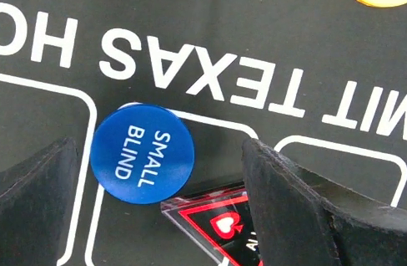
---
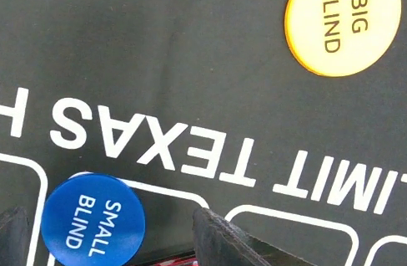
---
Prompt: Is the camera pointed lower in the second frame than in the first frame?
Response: No.

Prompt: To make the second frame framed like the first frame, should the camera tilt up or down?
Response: Down.

